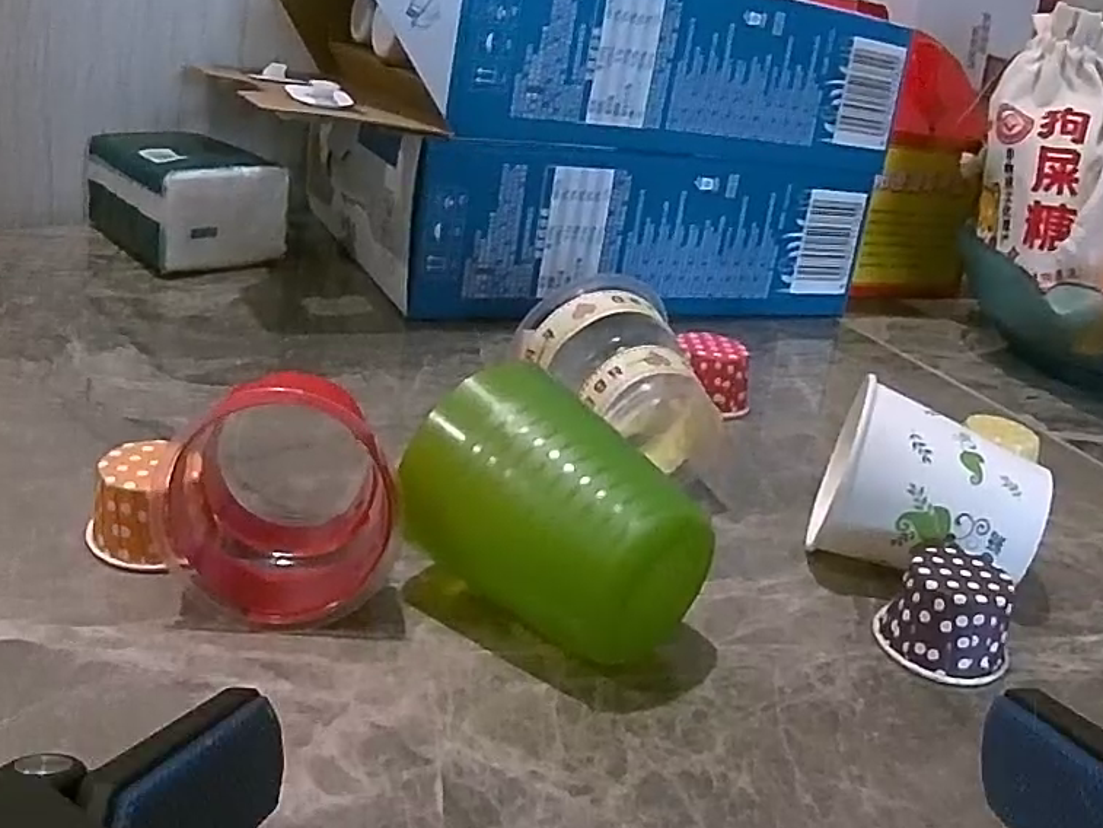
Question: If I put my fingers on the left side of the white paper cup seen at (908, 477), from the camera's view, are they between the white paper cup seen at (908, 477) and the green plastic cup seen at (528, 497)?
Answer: Yes.

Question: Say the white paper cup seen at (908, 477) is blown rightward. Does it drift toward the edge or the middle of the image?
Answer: The edge.

